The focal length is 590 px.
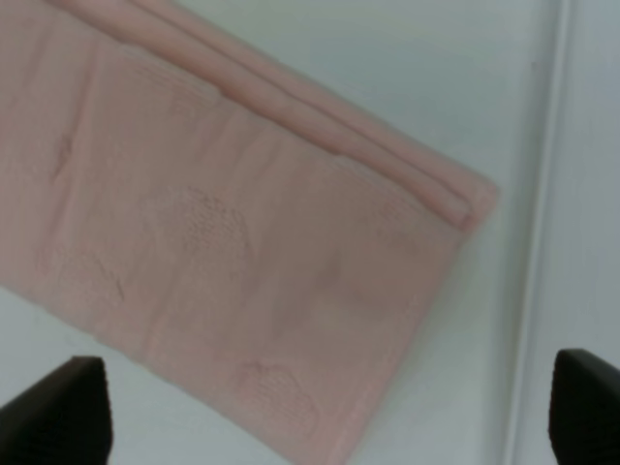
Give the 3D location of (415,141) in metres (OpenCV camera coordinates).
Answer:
(0.040, -0.036, 0.230)

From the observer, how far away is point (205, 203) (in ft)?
0.743

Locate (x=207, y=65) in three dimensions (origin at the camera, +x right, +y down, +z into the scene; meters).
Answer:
(-0.041, -0.066, 0.233)

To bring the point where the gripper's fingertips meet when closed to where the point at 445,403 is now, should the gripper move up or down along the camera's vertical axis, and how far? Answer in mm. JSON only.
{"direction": "down", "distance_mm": 39}

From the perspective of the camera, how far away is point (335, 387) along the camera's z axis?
8.81 inches

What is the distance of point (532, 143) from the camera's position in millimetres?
232

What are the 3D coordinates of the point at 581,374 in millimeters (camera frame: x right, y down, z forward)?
(48, 25, 106)

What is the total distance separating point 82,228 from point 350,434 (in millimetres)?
130

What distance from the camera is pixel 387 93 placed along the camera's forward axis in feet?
0.771

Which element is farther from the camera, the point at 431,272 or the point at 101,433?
the point at 431,272

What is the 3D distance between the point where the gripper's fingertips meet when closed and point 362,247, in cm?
10.6

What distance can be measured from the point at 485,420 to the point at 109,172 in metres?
0.180

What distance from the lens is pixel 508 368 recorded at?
0.781 feet

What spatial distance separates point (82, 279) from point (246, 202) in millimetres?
71

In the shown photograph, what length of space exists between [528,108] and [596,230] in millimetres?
54

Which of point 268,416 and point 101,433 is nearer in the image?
point 101,433

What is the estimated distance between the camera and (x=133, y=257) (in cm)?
23.0

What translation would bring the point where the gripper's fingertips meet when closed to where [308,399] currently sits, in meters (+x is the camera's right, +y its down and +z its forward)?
(-0.004, 0.033, 0.104)

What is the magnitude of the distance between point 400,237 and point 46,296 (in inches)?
5.55

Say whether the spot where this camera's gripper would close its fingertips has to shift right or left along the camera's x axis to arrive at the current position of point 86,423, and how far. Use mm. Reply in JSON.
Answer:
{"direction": "left", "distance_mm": 44}

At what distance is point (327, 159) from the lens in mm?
218

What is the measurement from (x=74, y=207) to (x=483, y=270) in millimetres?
165

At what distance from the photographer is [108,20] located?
0.238 m

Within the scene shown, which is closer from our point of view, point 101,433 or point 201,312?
point 101,433

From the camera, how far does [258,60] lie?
23.3cm
